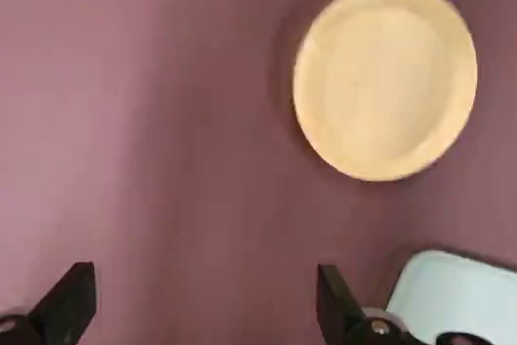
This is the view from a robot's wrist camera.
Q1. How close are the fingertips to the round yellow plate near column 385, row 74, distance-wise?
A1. 30 cm

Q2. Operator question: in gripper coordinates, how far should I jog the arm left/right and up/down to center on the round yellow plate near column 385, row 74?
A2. right by 16 cm and up by 9 cm

